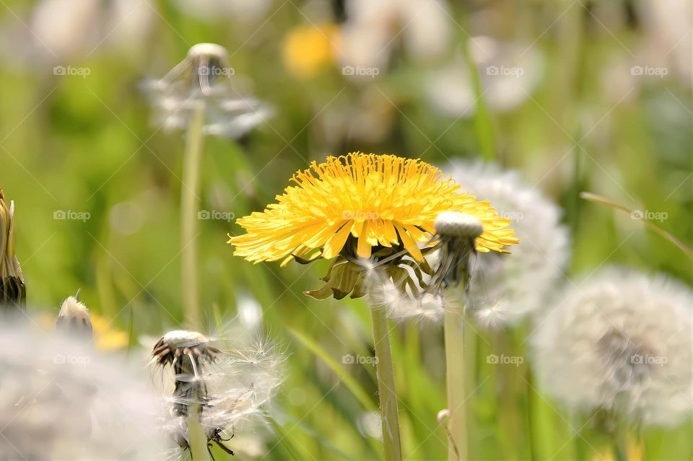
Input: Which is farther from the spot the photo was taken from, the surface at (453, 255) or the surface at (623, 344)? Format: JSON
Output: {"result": "surface at (623, 344)"}
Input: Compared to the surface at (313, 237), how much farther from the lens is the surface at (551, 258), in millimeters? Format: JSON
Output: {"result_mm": 63}
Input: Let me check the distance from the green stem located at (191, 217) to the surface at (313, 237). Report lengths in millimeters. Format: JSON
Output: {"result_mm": 51}
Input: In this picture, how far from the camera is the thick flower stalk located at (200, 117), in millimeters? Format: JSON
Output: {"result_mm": 221}
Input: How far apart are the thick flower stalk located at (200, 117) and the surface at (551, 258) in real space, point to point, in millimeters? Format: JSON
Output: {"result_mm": 74}
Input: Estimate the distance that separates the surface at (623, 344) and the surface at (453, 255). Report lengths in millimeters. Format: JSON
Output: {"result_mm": 71}
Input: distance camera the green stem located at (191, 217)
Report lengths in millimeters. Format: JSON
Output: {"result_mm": 210}
